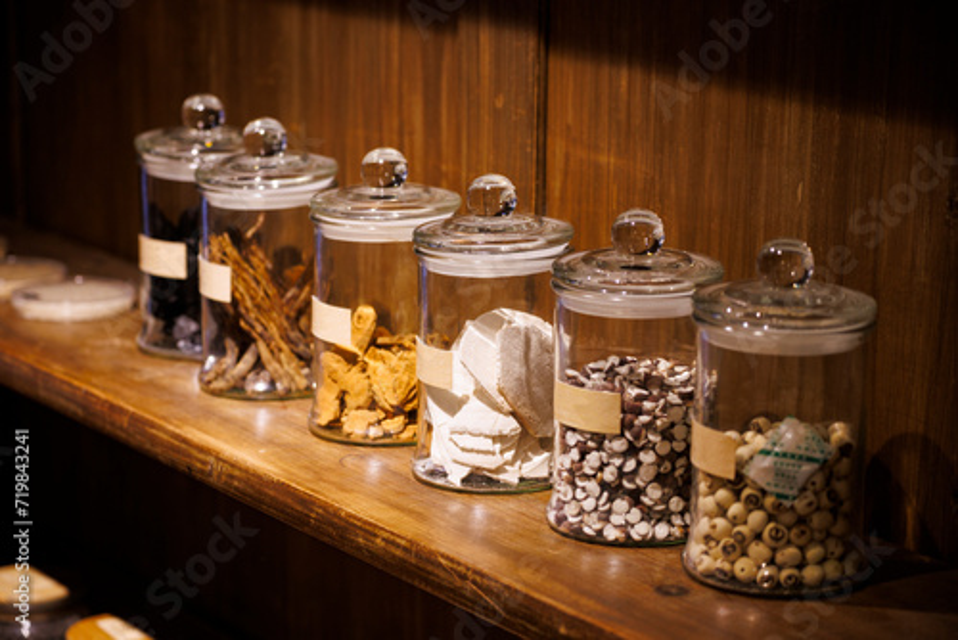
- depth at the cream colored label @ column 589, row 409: 1.194m
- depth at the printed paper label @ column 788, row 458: 1.127m
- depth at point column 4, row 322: 1.726m
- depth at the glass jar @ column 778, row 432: 1.131m
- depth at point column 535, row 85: 1.422m
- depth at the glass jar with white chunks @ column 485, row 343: 1.266m
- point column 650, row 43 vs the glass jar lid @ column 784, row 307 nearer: the glass jar lid @ column 784, row 307
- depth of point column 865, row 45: 1.198m
